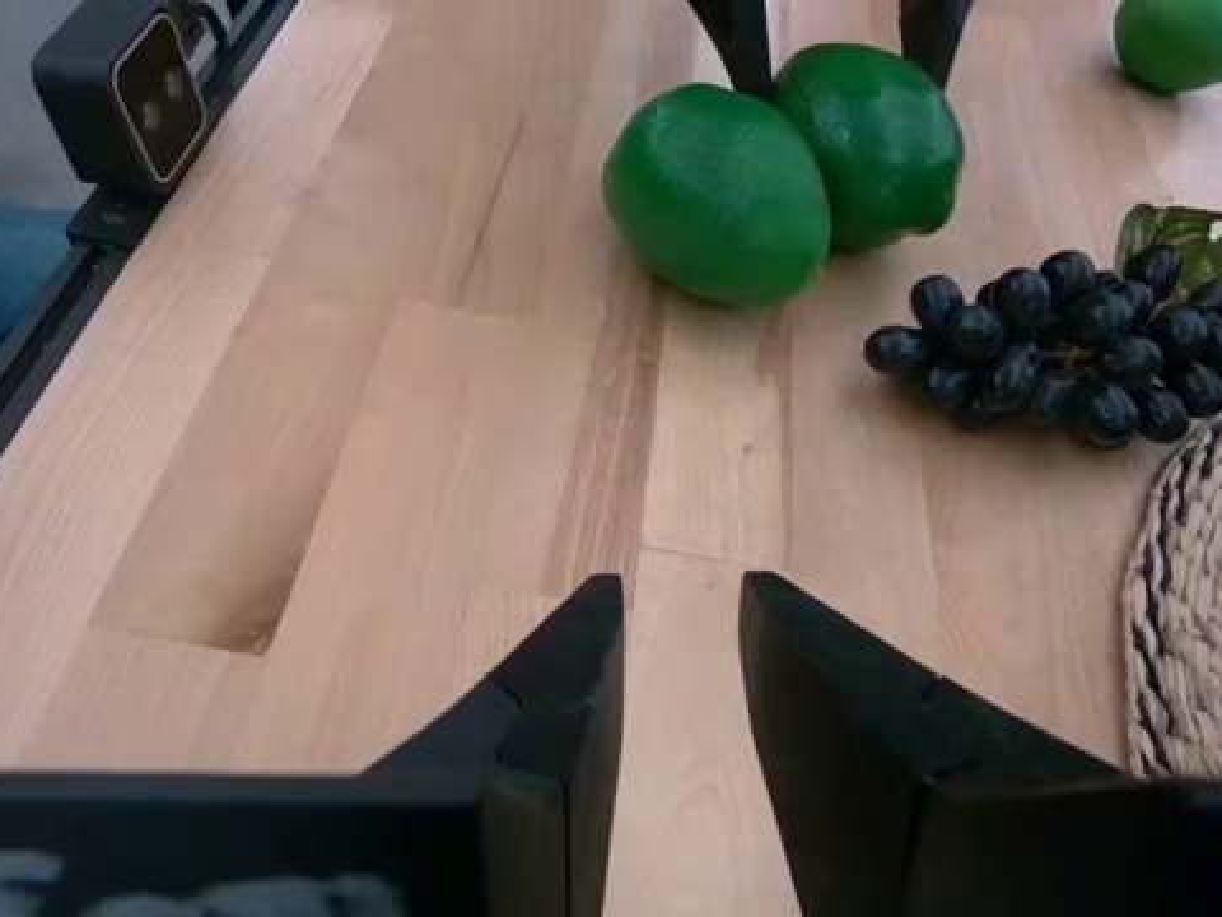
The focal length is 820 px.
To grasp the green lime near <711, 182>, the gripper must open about 3.0 in.
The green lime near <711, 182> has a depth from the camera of 10.1 in.
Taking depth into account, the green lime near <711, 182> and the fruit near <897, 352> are 3.3 in apart.
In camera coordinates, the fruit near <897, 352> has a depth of 10.8 in.
